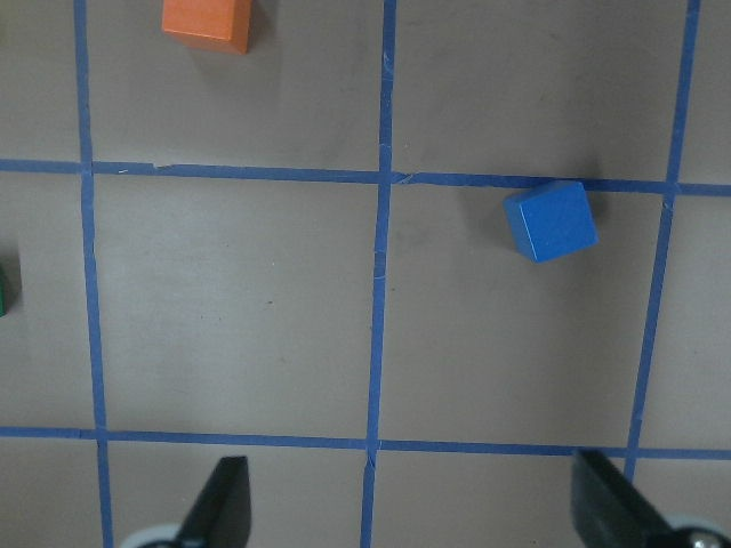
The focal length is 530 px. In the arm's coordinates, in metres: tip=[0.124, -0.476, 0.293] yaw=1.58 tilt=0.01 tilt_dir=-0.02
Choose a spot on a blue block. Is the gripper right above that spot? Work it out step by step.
Blue block: at (551, 220)
Going straight down, the gripper lands at: (382, 299)
Offset right in the picture ≈ 0.124 m
Offset up in the picture ≈ 0.066 m
Picture right, in the arm's axes = (cos(yaw), sin(yaw)) = (cos(1.58), sin(1.58)) = (-0.009, 1.000)
Picture up, in the arm's axes = (-sin(yaw), cos(yaw)) = (-1.000, -0.009)
Move = offset right · picture right + offset up · picture up = 0.124 · (-0.009, 1.000) + 0.066 · (-1.000, -0.009) = (-0.067, 0.123) m
New position = tip + move = (0.124, -0.476) + (-0.067, 0.123) = (0.057, -0.353) m
Length of the move = √((-0.067)² + 0.123²) = 0.140 m
Lined up (within 0.02 m)? 0.140 ≥ 0.02, so no
